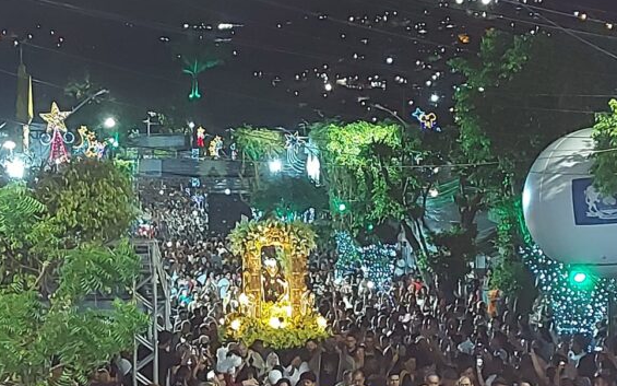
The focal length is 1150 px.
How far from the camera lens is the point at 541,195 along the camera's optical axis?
18.9 metres

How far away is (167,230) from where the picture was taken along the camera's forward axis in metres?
38.4

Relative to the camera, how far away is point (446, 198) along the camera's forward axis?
107 feet

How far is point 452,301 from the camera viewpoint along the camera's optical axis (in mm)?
24464

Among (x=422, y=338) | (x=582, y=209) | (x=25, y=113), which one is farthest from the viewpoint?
(x=25, y=113)

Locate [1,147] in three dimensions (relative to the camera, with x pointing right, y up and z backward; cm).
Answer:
(-708, 106, -2639)

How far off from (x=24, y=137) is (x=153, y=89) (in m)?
35.1

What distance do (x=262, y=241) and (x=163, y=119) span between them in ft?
146

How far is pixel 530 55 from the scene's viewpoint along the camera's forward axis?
22.7m

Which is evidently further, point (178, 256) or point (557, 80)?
point (178, 256)

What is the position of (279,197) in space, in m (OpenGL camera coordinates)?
(-1.20, -0.18, -46.70)

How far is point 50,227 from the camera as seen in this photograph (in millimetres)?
9355

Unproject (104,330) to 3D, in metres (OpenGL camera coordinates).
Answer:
(-1.59, -1.07, -8.83)

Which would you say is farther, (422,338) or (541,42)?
(541,42)

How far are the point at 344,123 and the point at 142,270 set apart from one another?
26406 mm

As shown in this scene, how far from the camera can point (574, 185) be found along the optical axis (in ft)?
60.6

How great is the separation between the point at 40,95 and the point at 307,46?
23.1 m

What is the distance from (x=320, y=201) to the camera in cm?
4622

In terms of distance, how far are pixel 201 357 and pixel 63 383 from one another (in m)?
5.55

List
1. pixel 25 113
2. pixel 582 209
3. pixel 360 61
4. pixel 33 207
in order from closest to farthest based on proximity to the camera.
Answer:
pixel 33 207 < pixel 582 209 < pixel 25 113 < pixel 360 61

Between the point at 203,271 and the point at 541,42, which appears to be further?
the point at 203,271

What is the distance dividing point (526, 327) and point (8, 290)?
42.5 feet

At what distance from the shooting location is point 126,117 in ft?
197
